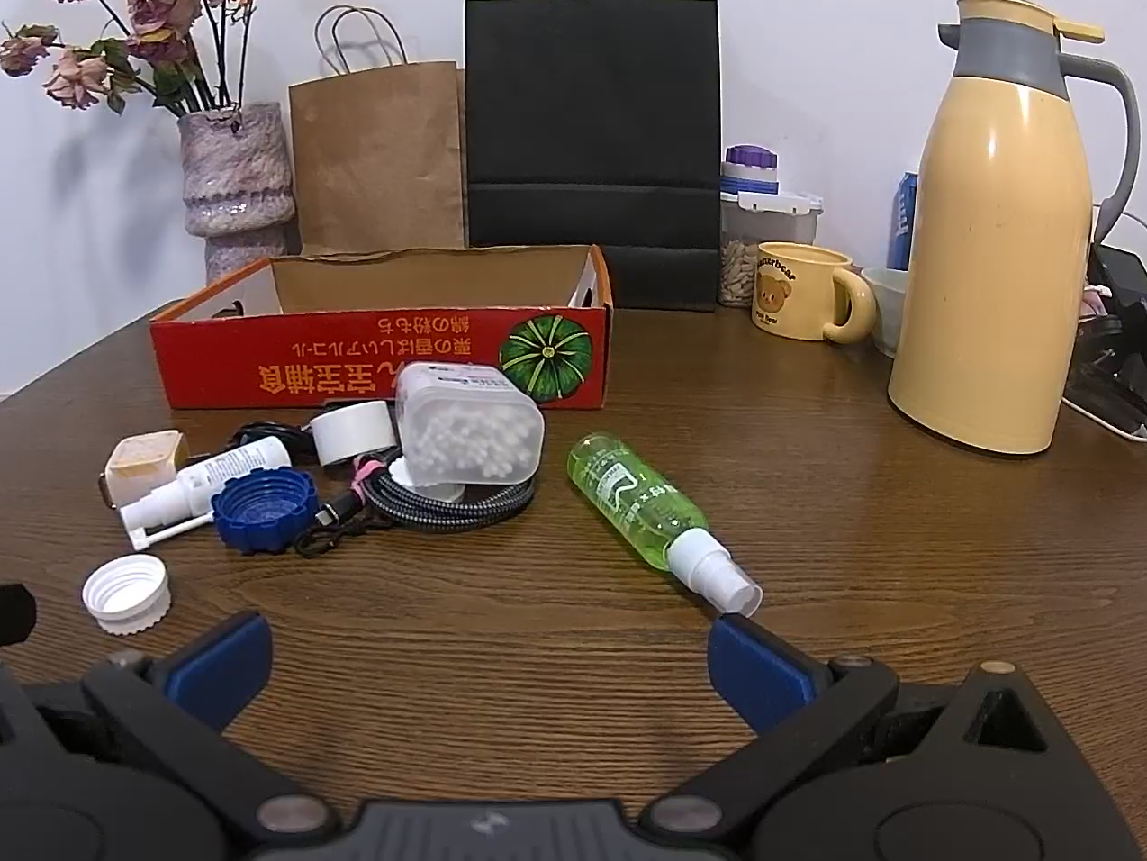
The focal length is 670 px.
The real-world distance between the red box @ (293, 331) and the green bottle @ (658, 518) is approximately 10.9 inches.
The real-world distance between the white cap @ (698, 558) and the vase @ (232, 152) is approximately 25.5 inches.
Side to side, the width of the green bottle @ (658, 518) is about 1.2 inches.
